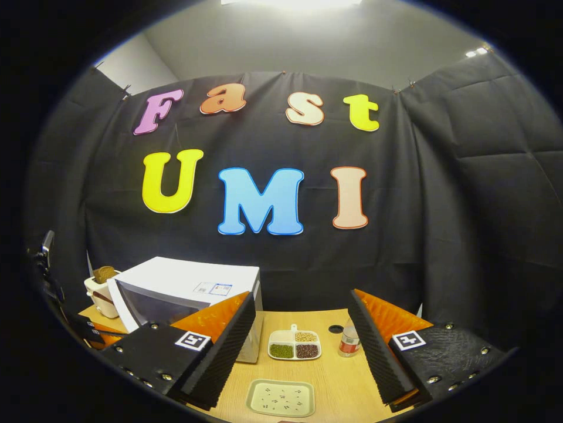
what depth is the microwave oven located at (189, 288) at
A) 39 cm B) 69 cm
A
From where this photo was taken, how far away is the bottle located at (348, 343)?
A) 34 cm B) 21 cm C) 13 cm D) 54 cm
A
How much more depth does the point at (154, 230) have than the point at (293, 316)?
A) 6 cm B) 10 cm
B
